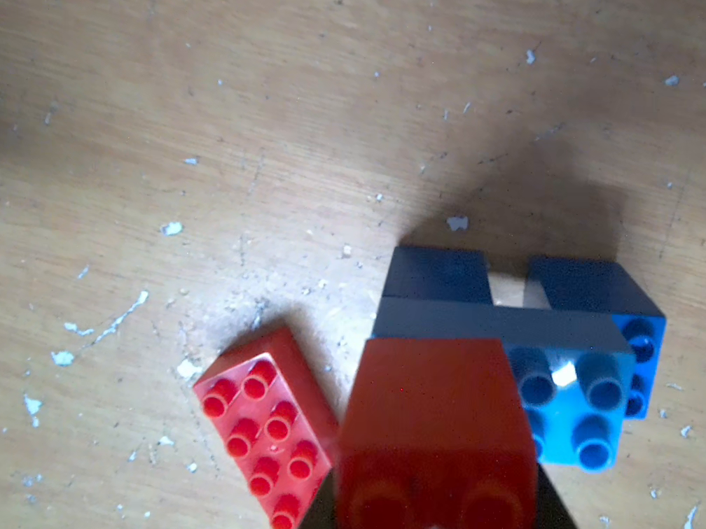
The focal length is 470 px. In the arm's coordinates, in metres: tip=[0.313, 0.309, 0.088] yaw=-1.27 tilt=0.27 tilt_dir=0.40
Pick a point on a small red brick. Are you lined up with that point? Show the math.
Small red brick: pixel (433, 444)
Where the gripper would land: (421, 490)
Gap right in the image: about 0.002 m
Gap up in the image: about 0.024 m
Image right, in the arm's axes = (cos(yaw), sin(yaw)) = (cos(-1.27), sin(-1.27)) = (0.296, -0.955)
Image up, in the arm's axes = (-sin(yaw), cos(yaw)) = (0.955, 0.296)
Move = gap right * image right + gap up * image up = 0.002 * (0.296, -0.955) + 0.024 * (0.955, 0.296) = (0.024, 0.005) m
New position = tip + move = (0.313, 0.309) + (0.024, 0.005) = (0.337, 0.314) m
Distance to move = sqrt(0.024^2 + 0.005^2) = 0.025 m
Lined up (within 0.02 m)? 0.025 >= 0.02, so no
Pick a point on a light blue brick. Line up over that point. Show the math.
Light blue brick: pixel (576, 413)
Where the gripper would land: (421, 490)
Gap right in the image: about 0.036 m
Gap up in the image: about 0.005 m
Image right, in the arm's axes = (cos(yaw), sin(yaw)) = (cos(-1.27), sin(-1.27)) = (0.296, -0.955)
Image up, in the arm's axes = (-sin(yaw), cos(yaw)) = (0.955, 0.296)
Move = gap right * image right + gap up * image up = 0.036 * (0.296, -0.955) + 0.005 * (0.955, 0.296) = (0.015, -0.033) m
New position = tip + move = (0.313, 0.309) + (0.015, -0.033) = (0.328, 0.276) m
Distance to move = sqrt(0.015^2 + (-0.033)^2) = 0.036 m
Lined up before moving (within 0.02 m)? 0.036 >= 0.02, so no
